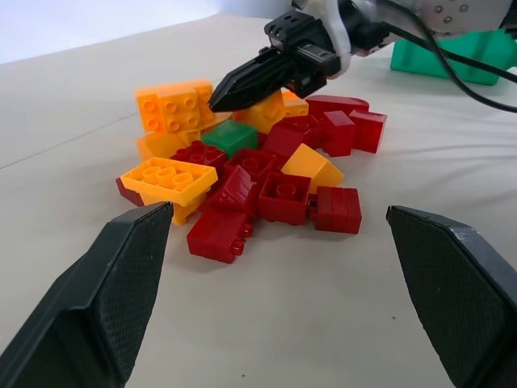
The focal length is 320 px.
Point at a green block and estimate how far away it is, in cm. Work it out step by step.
Pixel: (232, 137)
Opposite edges: (209, 145), (256, 130)
Span in pixels = sqrt((256 - 209)^2 + (145 - 130)^2) = 49 px
Physical span: about 3.9 cm
Depth = focal length * physical span / span in pixels = 320 * 3.9 / 49 = 25.5 cm
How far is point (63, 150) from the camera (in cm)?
28.6
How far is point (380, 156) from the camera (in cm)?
26.8
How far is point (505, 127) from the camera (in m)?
0.314
